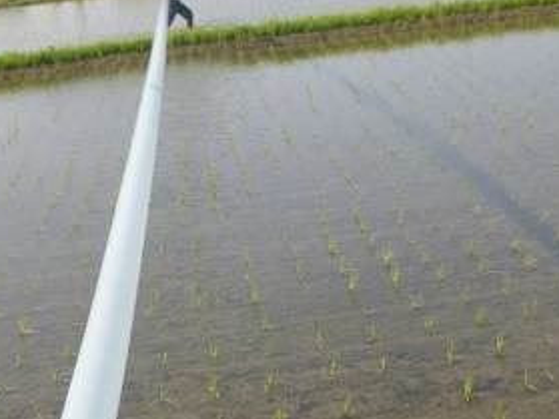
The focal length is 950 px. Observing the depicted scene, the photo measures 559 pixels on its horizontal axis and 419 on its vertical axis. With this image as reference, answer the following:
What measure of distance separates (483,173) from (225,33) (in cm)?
923

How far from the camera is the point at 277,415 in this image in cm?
425

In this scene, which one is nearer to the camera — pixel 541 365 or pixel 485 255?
pixel 541 365

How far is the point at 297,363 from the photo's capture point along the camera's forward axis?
473 cm

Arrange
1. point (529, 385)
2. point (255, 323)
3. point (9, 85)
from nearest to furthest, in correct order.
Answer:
point (529, 385), point (255, 323), point (9, 85)

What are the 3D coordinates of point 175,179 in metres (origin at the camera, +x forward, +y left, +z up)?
(8.41, 0.92, 0.27)

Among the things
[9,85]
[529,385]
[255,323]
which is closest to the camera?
[529,385]

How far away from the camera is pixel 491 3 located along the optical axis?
1570cm

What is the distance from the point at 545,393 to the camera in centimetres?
420

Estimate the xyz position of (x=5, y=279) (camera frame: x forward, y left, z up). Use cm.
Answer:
(638, 184, -47)

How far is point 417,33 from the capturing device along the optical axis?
1532 cm

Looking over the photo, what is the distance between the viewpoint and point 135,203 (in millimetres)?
2627

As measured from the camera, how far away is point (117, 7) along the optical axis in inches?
1003

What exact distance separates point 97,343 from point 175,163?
740 centimetres

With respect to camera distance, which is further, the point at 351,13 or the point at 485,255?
the point at 351,13

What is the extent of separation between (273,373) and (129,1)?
930 inches

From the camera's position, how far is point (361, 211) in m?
6.92

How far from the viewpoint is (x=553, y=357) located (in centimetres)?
449

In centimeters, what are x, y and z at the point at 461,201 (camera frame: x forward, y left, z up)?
(690, -131, 6)

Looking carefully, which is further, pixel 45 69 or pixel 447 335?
pixel 45 69

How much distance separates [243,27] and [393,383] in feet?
41.0

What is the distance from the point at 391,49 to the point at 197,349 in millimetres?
10034

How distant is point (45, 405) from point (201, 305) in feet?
4.12
